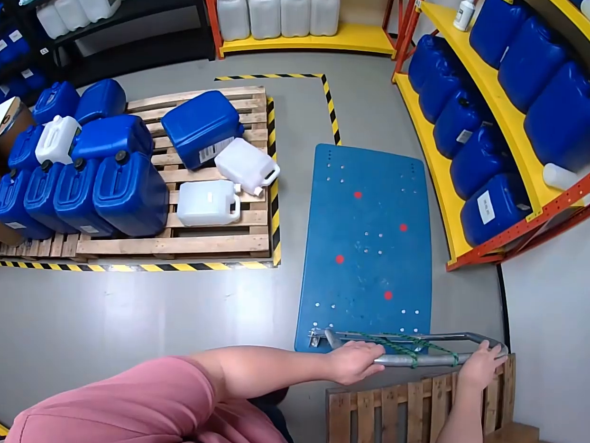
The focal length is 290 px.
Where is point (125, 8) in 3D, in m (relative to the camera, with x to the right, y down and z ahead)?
(-1.391, -1.827, 1.655)

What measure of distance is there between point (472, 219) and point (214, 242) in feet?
4.560

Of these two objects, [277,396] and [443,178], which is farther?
[443,178]

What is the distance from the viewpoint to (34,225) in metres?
1.223

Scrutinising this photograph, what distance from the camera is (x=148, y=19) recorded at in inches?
66.86

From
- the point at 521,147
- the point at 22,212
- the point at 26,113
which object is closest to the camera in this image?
the point at 521,147

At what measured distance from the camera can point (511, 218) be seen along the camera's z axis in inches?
41.90

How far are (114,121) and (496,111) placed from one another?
6.304 ft

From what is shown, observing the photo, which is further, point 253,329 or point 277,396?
point 253,329

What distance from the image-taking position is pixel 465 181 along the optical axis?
1455 mm

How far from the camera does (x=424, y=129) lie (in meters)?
1.734

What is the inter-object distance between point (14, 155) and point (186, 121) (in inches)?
48.86

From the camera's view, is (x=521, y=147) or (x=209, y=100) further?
(x=209, y=100)

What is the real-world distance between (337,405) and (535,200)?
118.9cm

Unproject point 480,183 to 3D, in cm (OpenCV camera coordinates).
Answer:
(98.8, -20.4, 131.9)

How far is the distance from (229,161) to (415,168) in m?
1.052

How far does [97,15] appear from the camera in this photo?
153.9cm

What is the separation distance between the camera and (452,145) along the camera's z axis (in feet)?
5.236

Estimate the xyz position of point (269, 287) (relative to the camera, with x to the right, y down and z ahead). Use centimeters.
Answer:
(-12.9, 33.6, 145.9)

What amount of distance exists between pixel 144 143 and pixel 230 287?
2.965 feet

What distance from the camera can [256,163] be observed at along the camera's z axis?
4.780 feet

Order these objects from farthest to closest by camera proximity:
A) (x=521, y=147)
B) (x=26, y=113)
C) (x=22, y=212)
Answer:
1. (x=26, y=113)
2. (x=22, y=212)
3. (x=521, y=147)

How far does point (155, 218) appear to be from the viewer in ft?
4.227
